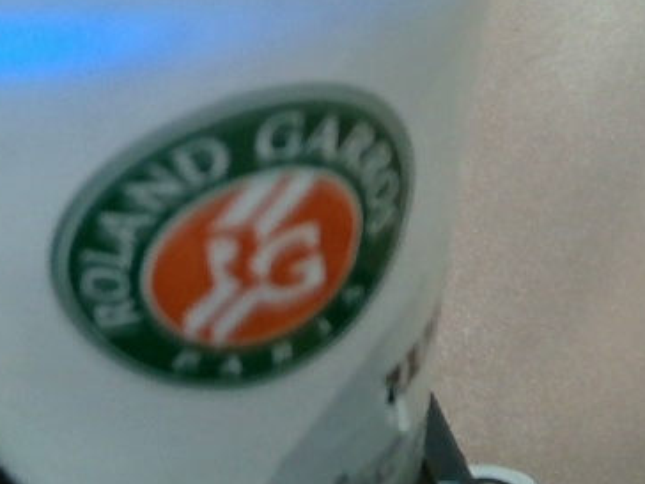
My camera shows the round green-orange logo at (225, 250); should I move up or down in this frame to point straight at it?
Up
